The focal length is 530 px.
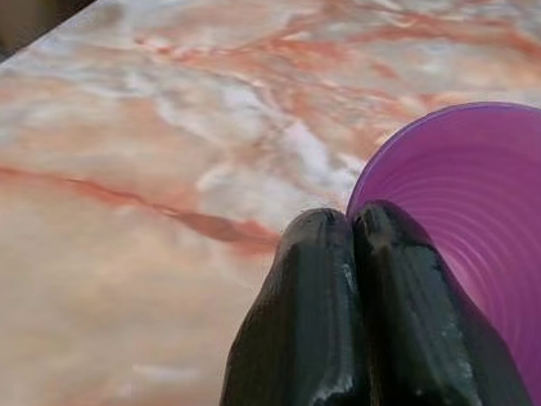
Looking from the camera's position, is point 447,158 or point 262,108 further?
point 262,108

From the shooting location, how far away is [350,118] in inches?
13.79

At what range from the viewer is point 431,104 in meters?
0.38

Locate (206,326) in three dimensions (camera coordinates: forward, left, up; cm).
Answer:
(22.6, 2.7, -5.3)

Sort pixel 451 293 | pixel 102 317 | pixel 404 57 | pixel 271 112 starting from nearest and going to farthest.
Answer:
1. pixel 451 293
2. pixel 102 317
3. pixel 271 112
4. pixel 404 57

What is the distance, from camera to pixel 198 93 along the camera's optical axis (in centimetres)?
35.1

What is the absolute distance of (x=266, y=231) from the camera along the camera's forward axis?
0.27 metres

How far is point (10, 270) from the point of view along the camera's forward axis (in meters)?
0.24

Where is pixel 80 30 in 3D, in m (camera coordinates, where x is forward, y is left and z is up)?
(0.393, 0.141, 0.129)

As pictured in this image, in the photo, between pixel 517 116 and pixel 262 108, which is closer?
pixel 517 116

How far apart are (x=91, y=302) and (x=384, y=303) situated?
18.8 cm

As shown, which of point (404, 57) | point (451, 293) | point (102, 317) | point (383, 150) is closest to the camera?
point (451, 293)

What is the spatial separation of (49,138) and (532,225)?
0.851 feet

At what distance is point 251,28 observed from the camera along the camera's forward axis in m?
0.43

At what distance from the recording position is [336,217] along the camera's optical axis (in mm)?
94

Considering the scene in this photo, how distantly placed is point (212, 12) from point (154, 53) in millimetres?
85

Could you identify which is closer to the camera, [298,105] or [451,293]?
[451,293]

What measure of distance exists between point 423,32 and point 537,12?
0.601 ft

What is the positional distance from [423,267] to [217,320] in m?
0.17

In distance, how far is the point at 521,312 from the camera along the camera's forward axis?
0.479ft

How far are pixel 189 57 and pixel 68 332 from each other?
0.755 feet

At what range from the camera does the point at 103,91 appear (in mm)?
341

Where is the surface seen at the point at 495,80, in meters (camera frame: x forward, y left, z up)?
(0.416, -0.186, 0.102)
